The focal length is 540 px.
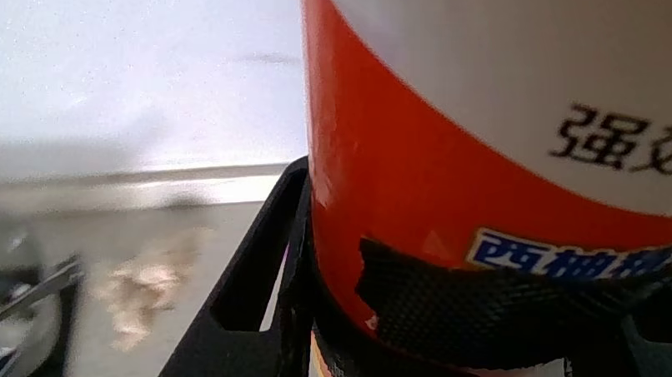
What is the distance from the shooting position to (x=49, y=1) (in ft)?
1.12

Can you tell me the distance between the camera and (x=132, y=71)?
39.6 centimetres

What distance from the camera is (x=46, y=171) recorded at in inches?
19.43

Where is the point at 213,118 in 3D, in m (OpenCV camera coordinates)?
(-0.096, -0.057, 0.448)

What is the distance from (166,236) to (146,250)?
2.5 cm

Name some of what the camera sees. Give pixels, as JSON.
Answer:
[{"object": "bottle", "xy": [514, 141]}]

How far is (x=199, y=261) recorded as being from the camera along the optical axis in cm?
50.9

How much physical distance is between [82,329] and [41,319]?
35mm

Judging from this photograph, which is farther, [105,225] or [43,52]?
[105,225]

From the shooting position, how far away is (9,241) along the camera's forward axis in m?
0.47

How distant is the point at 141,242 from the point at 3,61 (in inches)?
7.76

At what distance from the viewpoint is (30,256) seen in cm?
46.9

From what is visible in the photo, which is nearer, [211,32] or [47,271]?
[211,32]

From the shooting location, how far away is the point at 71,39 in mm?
367

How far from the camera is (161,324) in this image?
0.48 metres

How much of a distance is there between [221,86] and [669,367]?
0.38 metres

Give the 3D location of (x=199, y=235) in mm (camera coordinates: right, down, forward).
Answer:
(-126, 44, 524)

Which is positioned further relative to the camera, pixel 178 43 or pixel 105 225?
pixel 105 225
